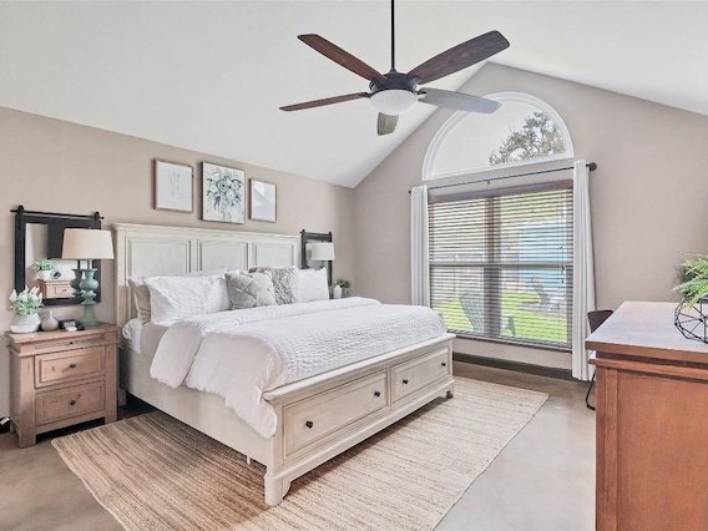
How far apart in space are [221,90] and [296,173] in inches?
65.1

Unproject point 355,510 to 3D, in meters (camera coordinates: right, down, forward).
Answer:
(0.01, 1.24, 1.96)

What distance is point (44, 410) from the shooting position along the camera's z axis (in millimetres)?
2759

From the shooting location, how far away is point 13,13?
240 cm

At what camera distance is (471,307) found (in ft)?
15.6

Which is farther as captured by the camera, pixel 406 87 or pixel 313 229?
pixel 313 229

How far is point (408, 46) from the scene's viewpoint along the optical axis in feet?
11.8

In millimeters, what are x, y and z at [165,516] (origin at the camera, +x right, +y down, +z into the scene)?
(-928, 1237, 1949)

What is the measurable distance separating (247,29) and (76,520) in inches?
128

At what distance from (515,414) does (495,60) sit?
12.2ft

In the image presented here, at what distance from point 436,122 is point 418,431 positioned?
3788mm

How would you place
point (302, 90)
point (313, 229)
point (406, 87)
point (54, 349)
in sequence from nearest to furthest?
point (406, 87) < point (54, 349) < point (302, 90) < point (313, 229)

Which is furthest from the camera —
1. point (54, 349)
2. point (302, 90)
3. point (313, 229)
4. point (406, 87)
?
point (313, 229)

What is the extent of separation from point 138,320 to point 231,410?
144 cm

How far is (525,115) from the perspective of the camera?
4.35 m

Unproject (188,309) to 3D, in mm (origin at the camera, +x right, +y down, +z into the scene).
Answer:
(-1326, 356, 3178)

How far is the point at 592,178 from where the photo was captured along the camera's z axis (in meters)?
3.84

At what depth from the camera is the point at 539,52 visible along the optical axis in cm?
344

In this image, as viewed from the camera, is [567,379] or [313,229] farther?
[313,229]

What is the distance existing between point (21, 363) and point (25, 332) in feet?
0.86

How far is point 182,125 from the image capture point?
3.66 m

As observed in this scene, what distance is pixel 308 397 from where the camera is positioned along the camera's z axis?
2205mm

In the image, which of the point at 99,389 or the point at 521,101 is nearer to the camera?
the point at 99,389
